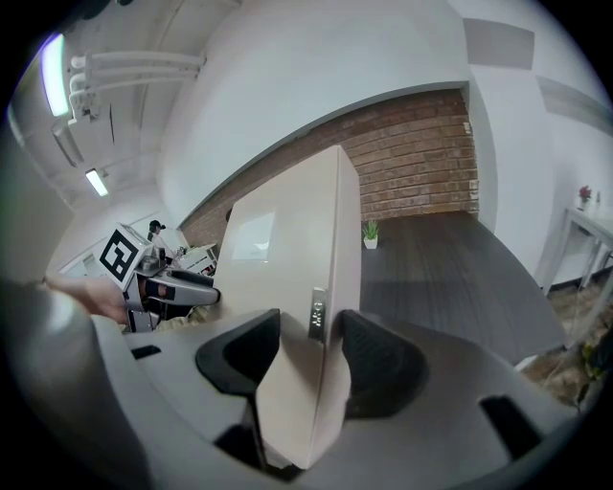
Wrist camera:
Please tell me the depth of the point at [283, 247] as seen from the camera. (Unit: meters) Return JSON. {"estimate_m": 0.119}
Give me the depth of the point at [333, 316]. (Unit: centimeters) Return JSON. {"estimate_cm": 8.6}
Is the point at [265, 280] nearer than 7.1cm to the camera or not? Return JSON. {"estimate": false}
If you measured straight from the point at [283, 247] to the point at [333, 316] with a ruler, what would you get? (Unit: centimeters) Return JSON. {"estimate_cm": 6.6}
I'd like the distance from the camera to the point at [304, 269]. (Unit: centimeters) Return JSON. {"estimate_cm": 10.4}
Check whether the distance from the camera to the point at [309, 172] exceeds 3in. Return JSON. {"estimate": true}
